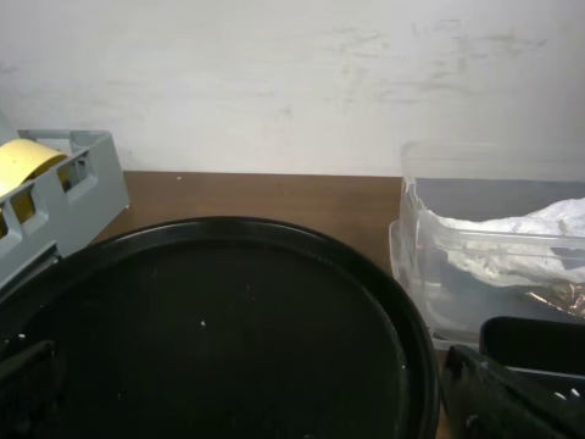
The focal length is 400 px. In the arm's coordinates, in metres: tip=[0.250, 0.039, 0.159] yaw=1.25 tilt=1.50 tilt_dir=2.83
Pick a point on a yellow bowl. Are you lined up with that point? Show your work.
Yellow bowl: pixel (20, 160)
Where the gripper would land, going straight down: below the picture
Error right in the picture ≈ -0.244 m
Error up in the picture ≈ 0.311 m
Picture right, in the arm's axes = (cos(yaw), sin(yaw)) = (cos(1.25), sin(1.25)) = (0.315, 0.949)
Picture up, in the arm's axes = (-sin(yaw), cos(yaw)) = (-0.949, 0.315)
Move = error right * picture right + error up * picture up = -0.244 * (0.315, 0.949) + 0.311 * (-0.949, 0.315) = (-0.372, -0.134) m
Target = tip + move = (0.250, 0.039) + (-0.372, -0.134) = (-0.122, -0.095) m
Length of the move = sqrt((-0.372)^2 + (-0.134)^2) = 0.395 m
Lined up (within 0.02 m)? 0.395 >= 0.02, so no
